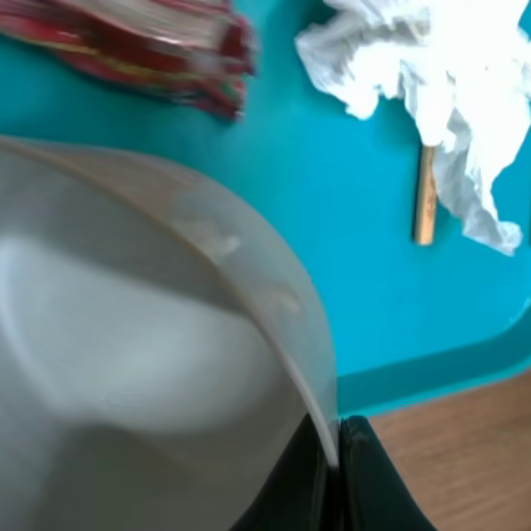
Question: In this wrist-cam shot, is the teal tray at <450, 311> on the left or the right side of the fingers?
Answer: right

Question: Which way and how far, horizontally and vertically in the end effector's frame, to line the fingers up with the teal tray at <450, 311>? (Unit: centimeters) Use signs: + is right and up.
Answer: [5, -5]

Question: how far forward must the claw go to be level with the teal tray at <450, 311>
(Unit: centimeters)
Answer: 12

